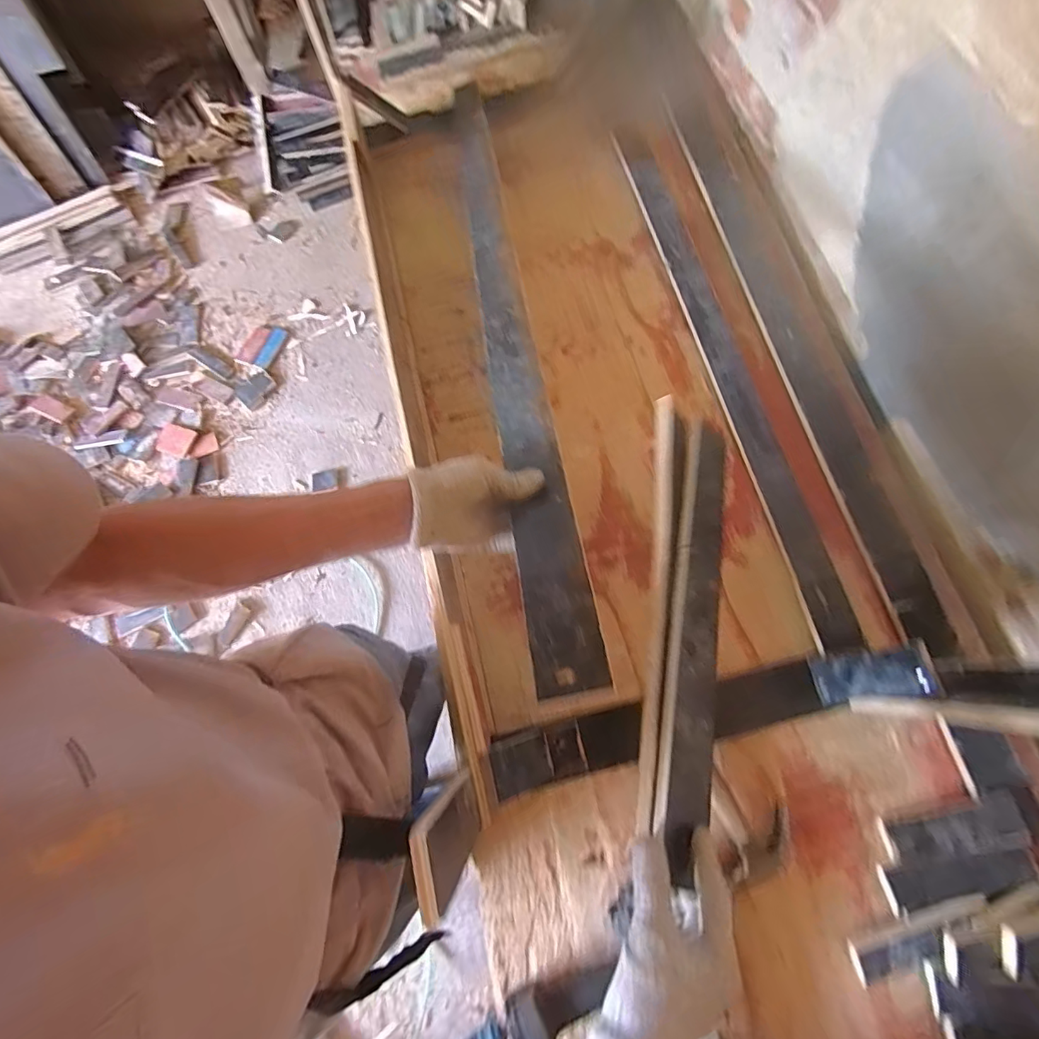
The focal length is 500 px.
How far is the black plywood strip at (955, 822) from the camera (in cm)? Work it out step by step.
Endpoints: (882, 838), (1026, 819)
True span ~ 19.0 cm
Span in pixels = sqrt((1026 - 882)**2 + (838 - 819)**2) = 145 px
Distance = focal length * true span / span in pixels = 500 * 19.0 / 145 = 65.5 cm
